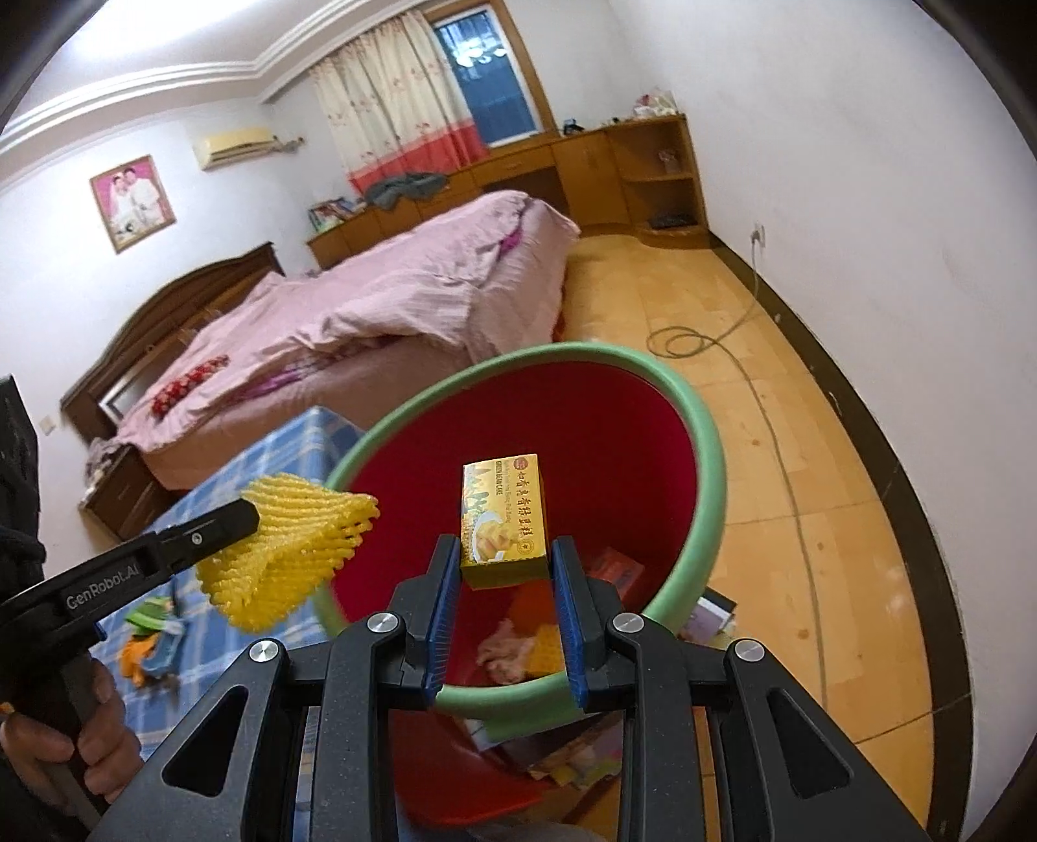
Tell me the width of the yellow box in the real world. -> Approximately 26 mm.
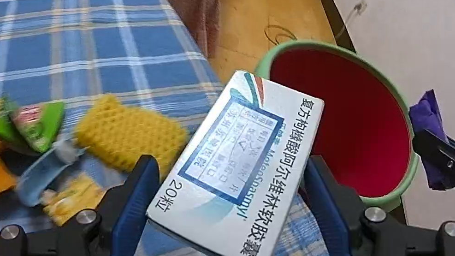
Tell me the width of the white box in the real world. -> Approximately 47 mm.
